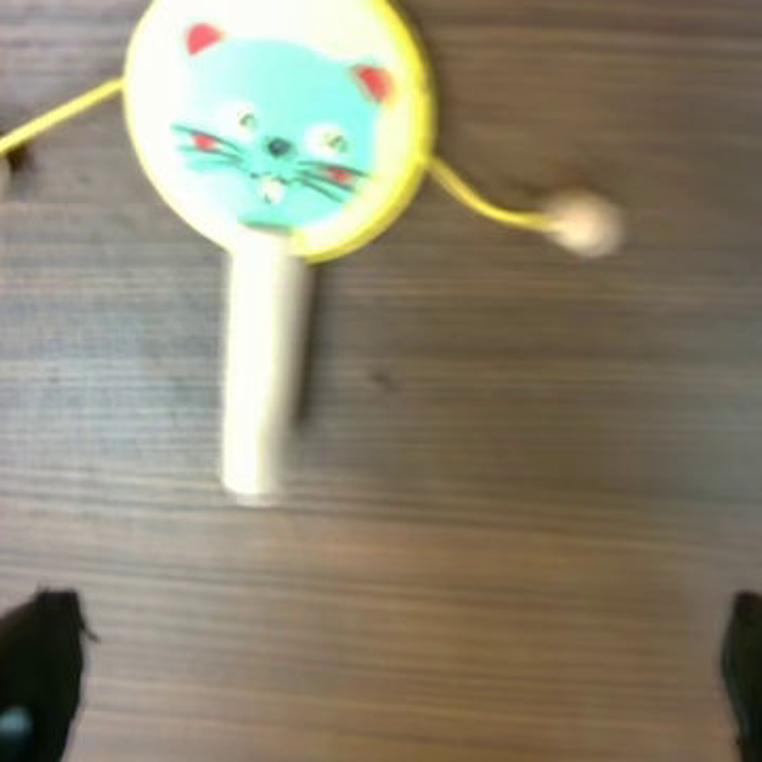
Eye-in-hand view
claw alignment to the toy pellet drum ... 0.021 metres left and 0.065 metres up
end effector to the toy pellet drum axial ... 0.054 metres
